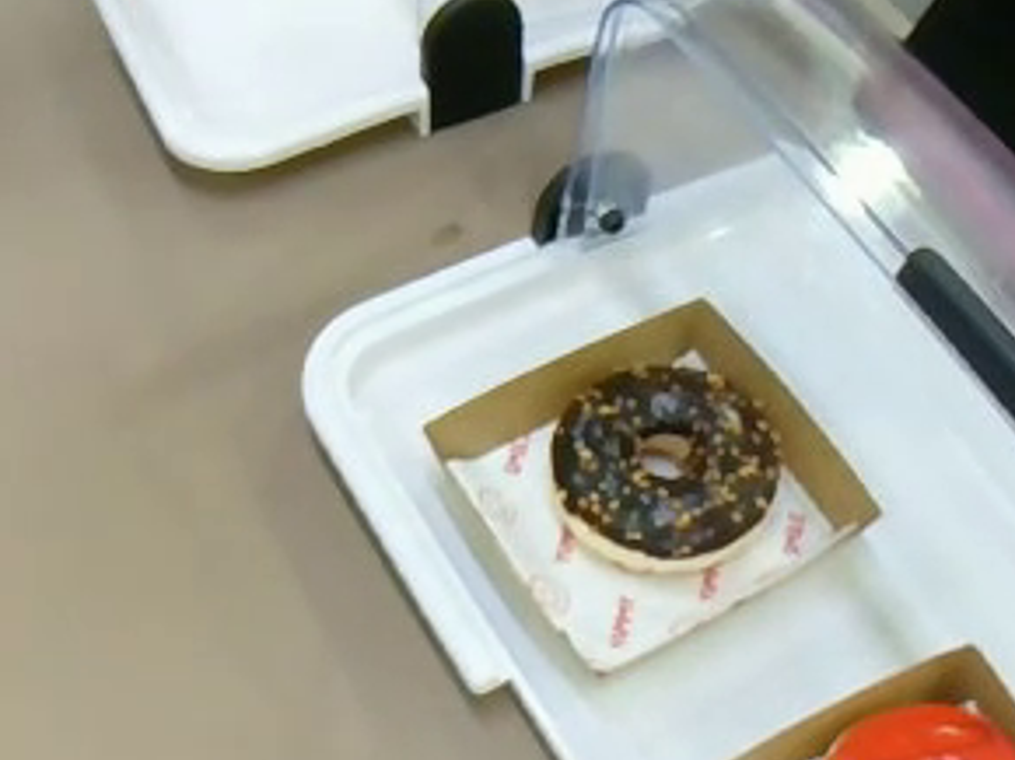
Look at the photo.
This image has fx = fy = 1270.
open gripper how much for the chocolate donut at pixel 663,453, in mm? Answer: Close to 90 millimeters.
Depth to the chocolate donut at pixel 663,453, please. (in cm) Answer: Approximately 51 centimeters.
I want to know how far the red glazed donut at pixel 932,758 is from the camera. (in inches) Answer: I'd say 18 inches.
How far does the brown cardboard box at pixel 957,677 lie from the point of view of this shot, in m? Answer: It's roughly 0.49 meters from the lens.
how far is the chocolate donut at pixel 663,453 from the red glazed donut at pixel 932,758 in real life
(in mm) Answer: The distance is about 162 millimeters.
